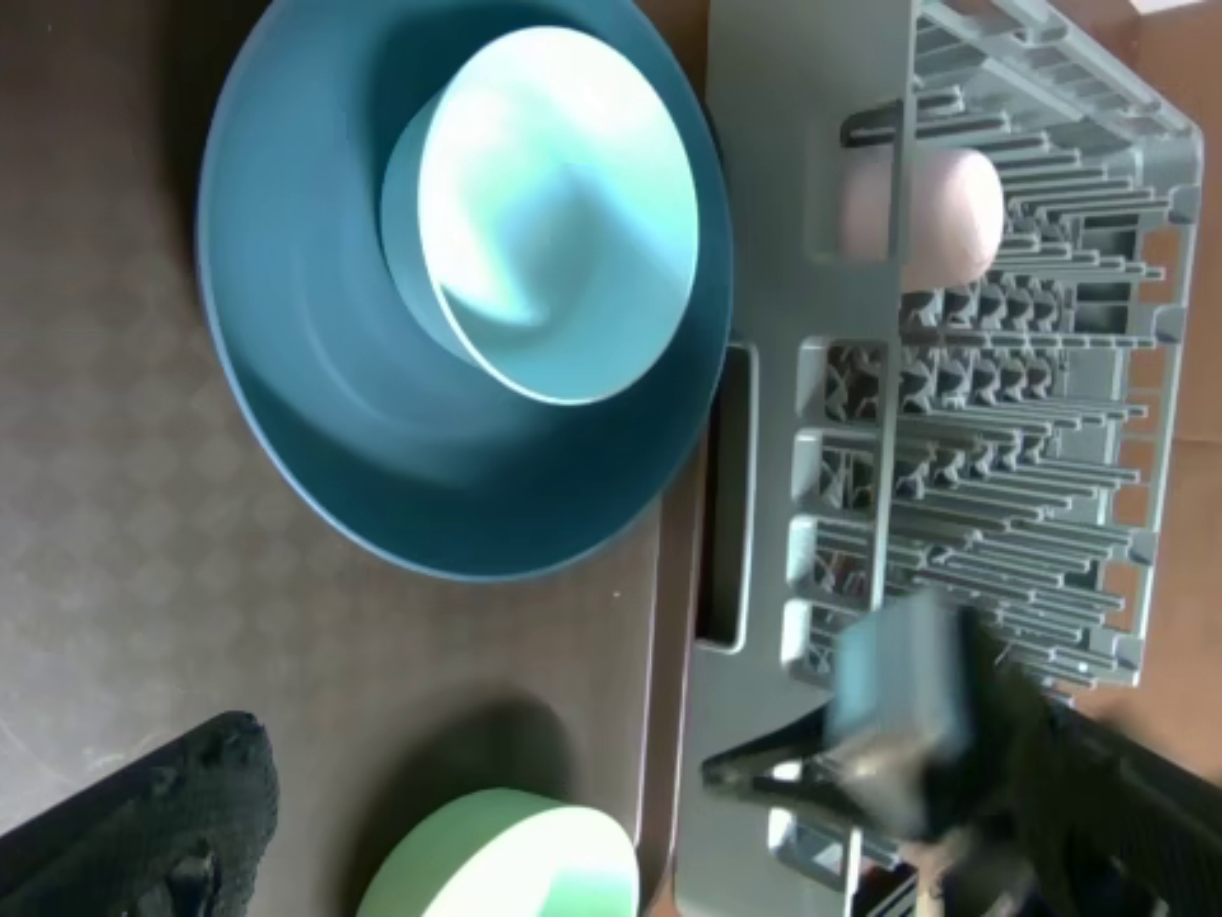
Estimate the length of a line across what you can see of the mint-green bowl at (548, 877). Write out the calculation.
Real size: about 9.5 cm
Opposite edges: (393, 853), (632, 853)
Apparent size = 632 - 393 = 239 px
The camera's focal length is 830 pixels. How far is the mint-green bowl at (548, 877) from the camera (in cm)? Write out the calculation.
Distance = focal length * real size / apparent size = 830 * 9.5 / 239 = 33.0 cm
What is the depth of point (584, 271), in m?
0.333
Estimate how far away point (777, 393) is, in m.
0.376
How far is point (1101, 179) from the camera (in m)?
0.620
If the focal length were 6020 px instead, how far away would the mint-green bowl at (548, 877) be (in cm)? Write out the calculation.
Distance = focal length * real size / apparent size = 6020 * 9.5 / 239 = 239.3 cm
